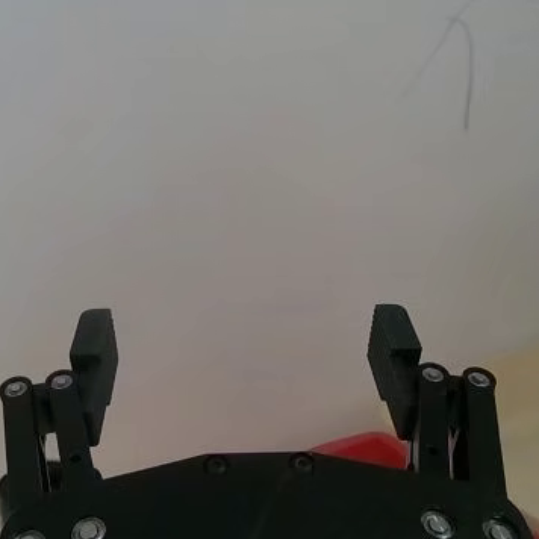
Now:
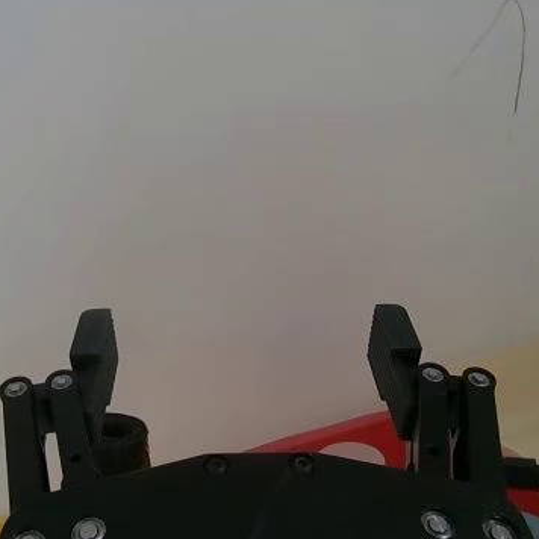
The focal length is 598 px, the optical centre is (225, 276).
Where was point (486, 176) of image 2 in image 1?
[438, 195]
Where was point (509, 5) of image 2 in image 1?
[455, 25]
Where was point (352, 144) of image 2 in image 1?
[302, 165]
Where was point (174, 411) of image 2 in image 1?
[125, 445]
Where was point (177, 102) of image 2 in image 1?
[120, 124]
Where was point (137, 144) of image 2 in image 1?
[78, 168]
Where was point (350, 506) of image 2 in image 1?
on the gripper
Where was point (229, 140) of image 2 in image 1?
[175, 162]
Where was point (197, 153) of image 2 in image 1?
[142, 177]
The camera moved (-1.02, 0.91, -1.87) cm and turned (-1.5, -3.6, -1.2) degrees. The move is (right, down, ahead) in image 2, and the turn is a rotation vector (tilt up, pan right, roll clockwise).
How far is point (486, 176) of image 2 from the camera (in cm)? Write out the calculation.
In image 1: (438, 195)
Lens distortion: small
With the camera's turn undone = (438, 195) rotated by (1.5, 3.6, 1.2) degrees = (484, 182)
Disparity in y = 182 − 176 = 6 px, too small to triangulate
Estimated depth ≈ 56.9 cm
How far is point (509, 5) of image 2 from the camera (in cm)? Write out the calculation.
In image 1: (455, 25)
Lens distortion: small
With the camera's turn undone = (455, 25) rotated by (1.5, 3.6, 1.2) degrees = (508, 5)
Disparity in x = 508 − 509 = -1 px, too small to triangulate
Estimated depth ≈ 51.6 cm
